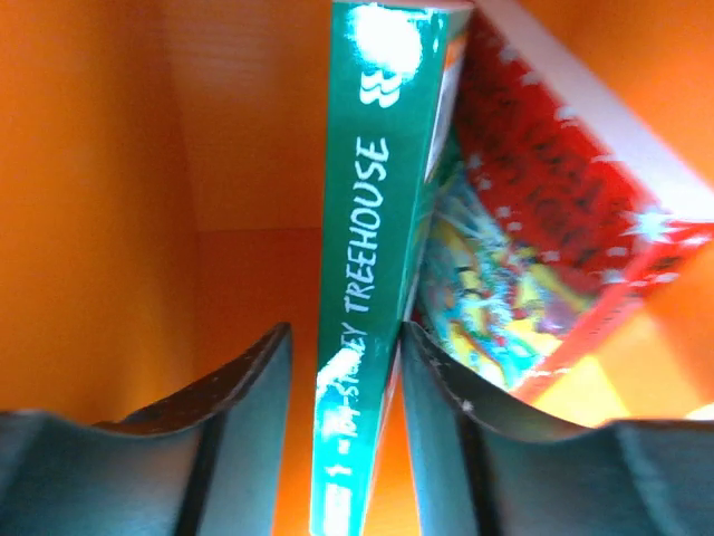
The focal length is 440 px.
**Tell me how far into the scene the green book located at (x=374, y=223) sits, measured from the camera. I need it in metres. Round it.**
0.11 metres

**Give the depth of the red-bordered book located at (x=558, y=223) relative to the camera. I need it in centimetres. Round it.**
13 centimetres

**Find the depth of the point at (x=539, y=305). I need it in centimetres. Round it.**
14 centimetres

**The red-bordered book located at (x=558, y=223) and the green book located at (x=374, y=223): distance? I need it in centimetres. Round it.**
6 centimetres

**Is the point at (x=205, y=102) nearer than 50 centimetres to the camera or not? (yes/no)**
Yes

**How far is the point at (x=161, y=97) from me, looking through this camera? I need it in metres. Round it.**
0.22 metres

